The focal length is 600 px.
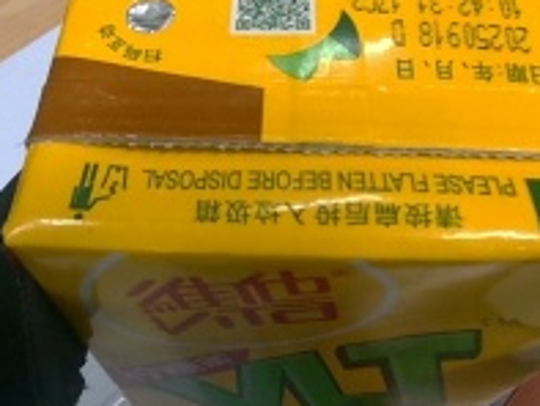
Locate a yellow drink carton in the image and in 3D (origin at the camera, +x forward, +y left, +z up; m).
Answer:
[319, 89], at (0.072, -0.006, 0.014)

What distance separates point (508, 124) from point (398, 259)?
0.02 metres

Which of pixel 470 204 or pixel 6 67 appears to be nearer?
pixel 470 204

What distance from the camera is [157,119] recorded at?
69mm

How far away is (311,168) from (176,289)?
0.02m

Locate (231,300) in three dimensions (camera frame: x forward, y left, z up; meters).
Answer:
(0.072, 0.005, -0.012)

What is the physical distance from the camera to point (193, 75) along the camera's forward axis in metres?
0.07

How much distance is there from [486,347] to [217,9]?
5.8cm

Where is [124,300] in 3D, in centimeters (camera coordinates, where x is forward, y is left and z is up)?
(7.4, 1.8, -1.2)

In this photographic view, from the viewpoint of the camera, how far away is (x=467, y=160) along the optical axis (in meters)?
0.07

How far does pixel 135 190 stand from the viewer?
65 mm

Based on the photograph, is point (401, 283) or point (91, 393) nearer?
point (401, 283)

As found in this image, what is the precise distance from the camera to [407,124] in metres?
0.07

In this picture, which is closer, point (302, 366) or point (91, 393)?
point (302, 366)

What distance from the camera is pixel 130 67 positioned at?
0.07 meters

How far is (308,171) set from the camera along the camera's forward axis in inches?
2.62

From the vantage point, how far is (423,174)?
0.219 feet

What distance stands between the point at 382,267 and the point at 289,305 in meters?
0.01
